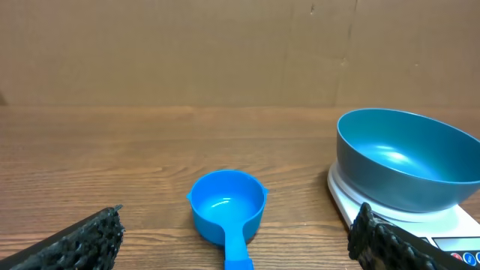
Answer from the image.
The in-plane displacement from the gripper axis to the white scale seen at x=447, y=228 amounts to 0.238 meters to the right and 0.146 meters down.
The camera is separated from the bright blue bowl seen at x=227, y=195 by 0.322 meters.
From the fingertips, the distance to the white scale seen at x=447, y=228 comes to 0.309 meters.
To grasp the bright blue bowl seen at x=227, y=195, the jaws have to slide left.
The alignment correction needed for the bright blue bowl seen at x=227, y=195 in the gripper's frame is 0.017 meters to the left and 0.141 meters down.
